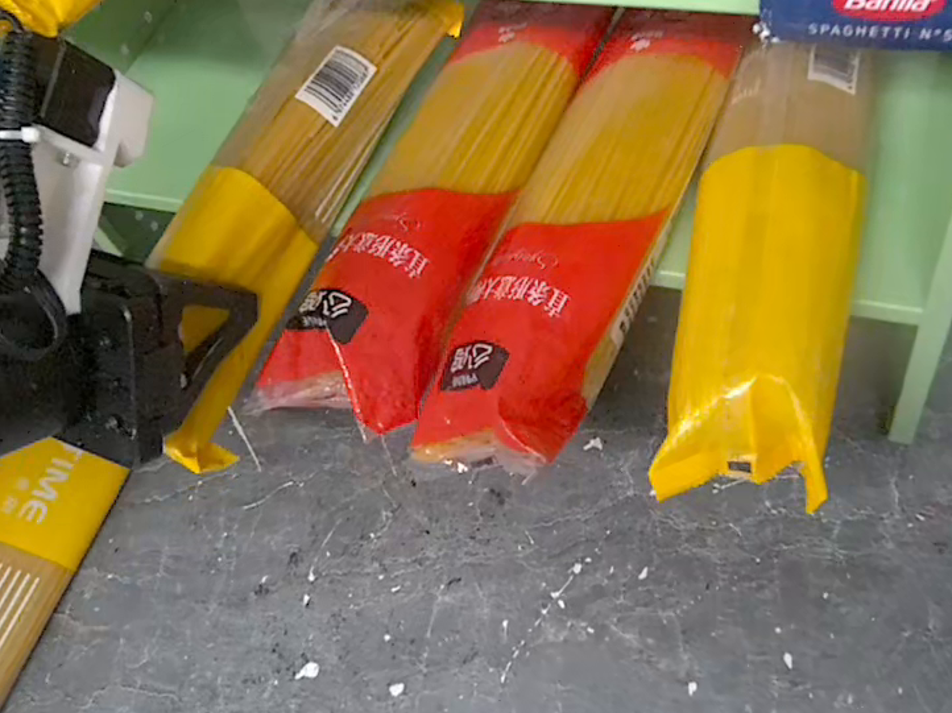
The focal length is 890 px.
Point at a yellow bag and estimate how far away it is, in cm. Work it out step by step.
Pixel: (778, 195)
Opposite edges: (689, 265), (852, 288)
Apparent span = sqrt((852 - 689)^2 + (288 - 265)^2) = 165 px
Actual span: about 6.9 cm
Distance = focal length * actual span / apparent span = 890 * 6.9 / 165 = 37.2 cm
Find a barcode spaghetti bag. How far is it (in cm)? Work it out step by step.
Pixel: (559, 289)
Opposite edges: (514, 209), (649, 269)
Apparent span = sqrt((649 - 514)^2 + (269 - 209)^2) = 148 px
Actual span: about 6.8 cm
Distance = focal length * actual span / apparent span = 890 * 6.8 / 148 = 40.9 cm
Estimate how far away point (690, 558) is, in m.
0.482
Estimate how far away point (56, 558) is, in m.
0.517
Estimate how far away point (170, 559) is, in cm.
52.6
